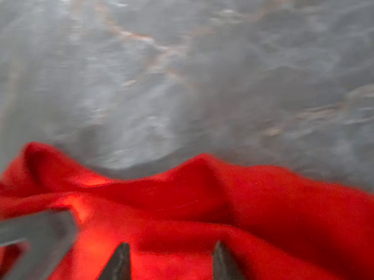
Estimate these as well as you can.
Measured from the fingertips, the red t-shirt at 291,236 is 46 millimeters away.
